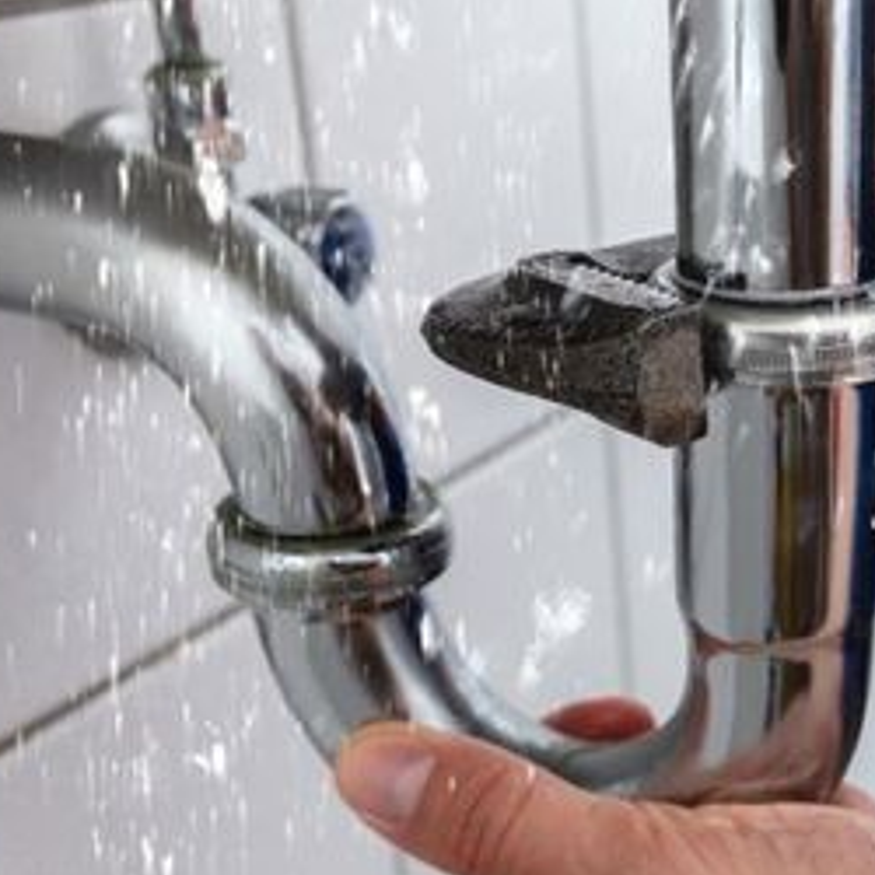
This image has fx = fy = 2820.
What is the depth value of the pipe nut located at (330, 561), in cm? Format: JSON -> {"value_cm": 48.6}
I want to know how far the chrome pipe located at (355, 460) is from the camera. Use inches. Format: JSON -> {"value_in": 19.0}
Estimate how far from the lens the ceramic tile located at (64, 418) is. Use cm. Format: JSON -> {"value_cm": 54.9}
